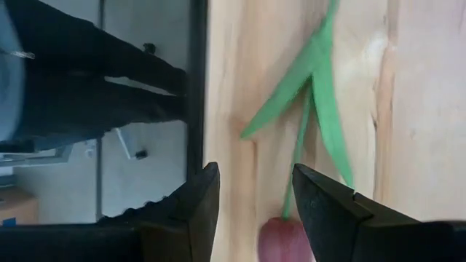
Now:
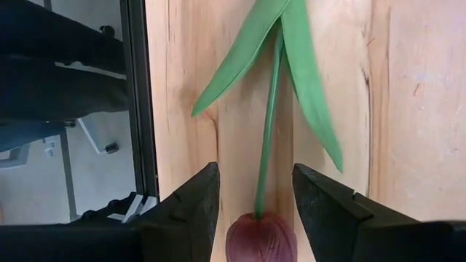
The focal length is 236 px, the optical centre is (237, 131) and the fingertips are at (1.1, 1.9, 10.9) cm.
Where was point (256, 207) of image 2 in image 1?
[283, 212]
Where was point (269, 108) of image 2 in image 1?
[299, 138]
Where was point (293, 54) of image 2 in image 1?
[319, 101]
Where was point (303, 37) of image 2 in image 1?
[328, 88]
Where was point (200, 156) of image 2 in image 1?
[240, 171]
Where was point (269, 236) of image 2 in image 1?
[292, 235]
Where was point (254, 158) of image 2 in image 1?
[284, 175]
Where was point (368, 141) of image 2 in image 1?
[373, 167]
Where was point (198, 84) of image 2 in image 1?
[244, 114]
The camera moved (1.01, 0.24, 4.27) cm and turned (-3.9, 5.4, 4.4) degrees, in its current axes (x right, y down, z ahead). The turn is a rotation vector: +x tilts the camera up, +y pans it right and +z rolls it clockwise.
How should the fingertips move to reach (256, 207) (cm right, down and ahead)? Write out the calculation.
In image 1: (283, 212)
Lens distortion: small
Without the rotation = (283, 212) rotated by (3.9, -5.4, -4.4) degrees = (265, 191)
Disparity in y = 191 - 207 = -16 px
Pixels from centre = 191 - 131 = 60 px
Depth = (focal length * move down - pixels from centre * move ahead) / disparity = (236 * 0.24 - 60 * 4.27) / (-16) = (56.64 - 256.2) / (-16) = -199.56 / (-16) = 12.5 cm
Right of the camera = (x - centre x) * depth / focal length = (256 - 237) * 12.5 / 236 = 1.0 cm
Down from the camera = (y - centre y) * depth / focal length = (207 - 131) * 12.5 / 236 = 4.0 cm
From the fingertips = (right, down, depth) - fingertips = (1.0, 4.0, 12.5) - (1.1, 1.9, 10.9) = (-0.1, 2.1, 1.6) cm
Between the fingers? no
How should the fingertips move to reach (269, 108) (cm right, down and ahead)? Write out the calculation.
In image 1: (299, 138)
Lens distortion: small
Without the rotation = (299, 138) rotated by (3.9, -5.4, -4.4) degrees = (276, 118)
Disparity in y = 118 - 108 = 10 px
Pixels from centre = 118 - 131 = -13 px
Depth = (focal length * move down - pixels from centre * move ahead) / disparity = (236 * 0.24 - (-13) * 4.27) / 10 = (56.64 - (-55.51)) / 10 = 112.15 / 10 = 11.2 cm
Right of the camera = (x - centre x) * depth / focal length = (269 - 237) * 11.2 / 236 = 1.5 cm
Down from the camera = (y - centre y) * depth / focal length = (108 - 131) * 11.2 / 236 = -1.1 cm
From the fingertips = (right, down, depth) - fingertips = (1.5, -1.1, 11.2) - (1.1, 1.9, 10.9) = (0.4, -3.0, 0.3) cm
Between the fingers? no
